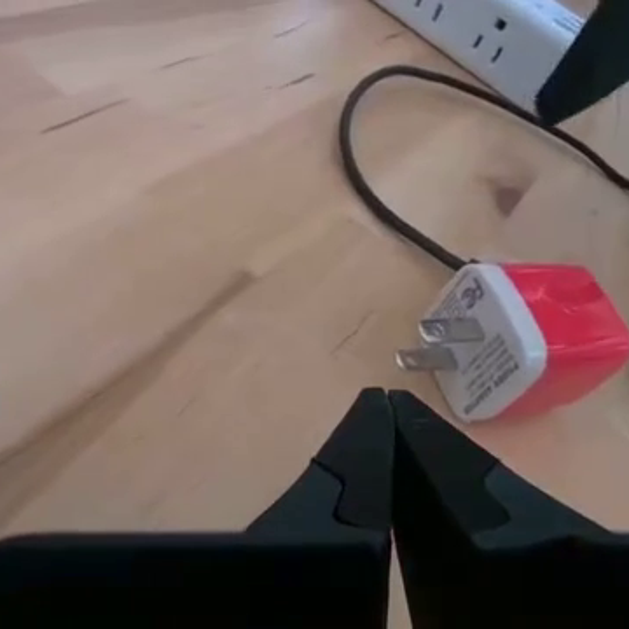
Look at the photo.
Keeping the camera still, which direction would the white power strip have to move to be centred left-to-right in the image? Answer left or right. left
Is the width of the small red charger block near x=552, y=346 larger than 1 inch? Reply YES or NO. YES
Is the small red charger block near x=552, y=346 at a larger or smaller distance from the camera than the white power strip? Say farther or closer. closer
